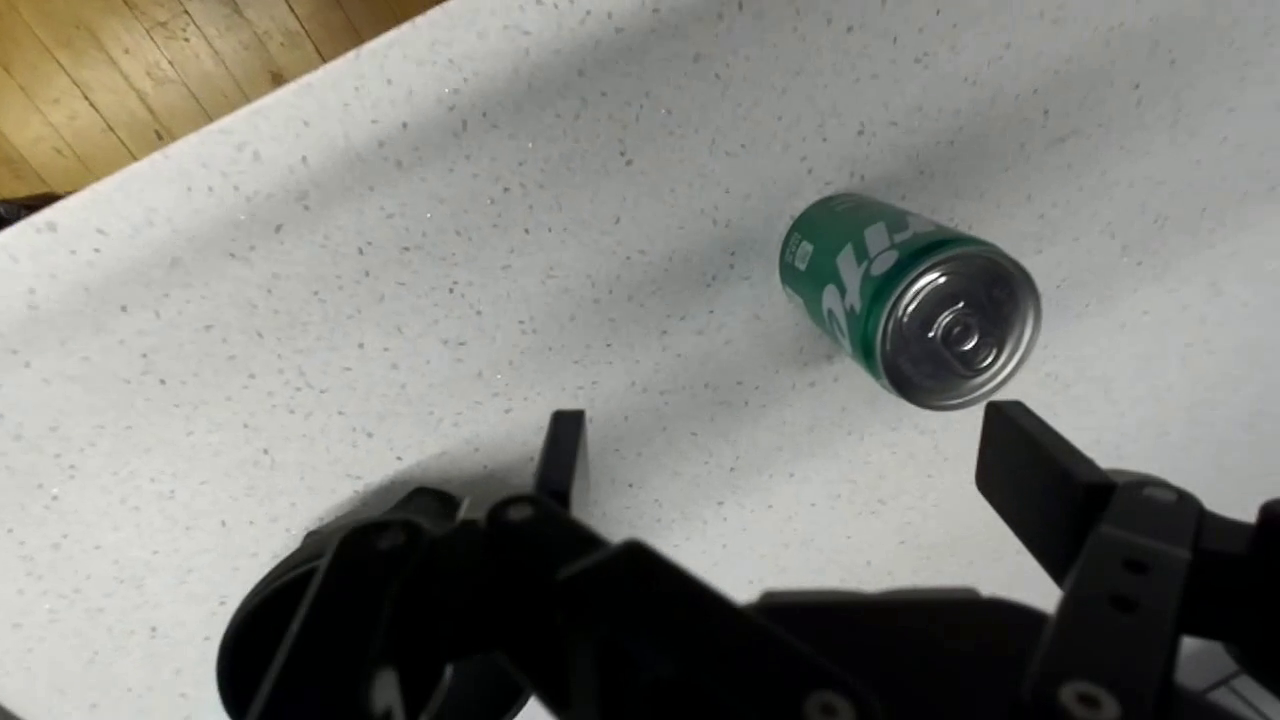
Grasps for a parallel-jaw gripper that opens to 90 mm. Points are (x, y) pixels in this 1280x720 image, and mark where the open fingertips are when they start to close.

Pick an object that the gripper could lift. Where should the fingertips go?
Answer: [[847, 393], [982, 205]]

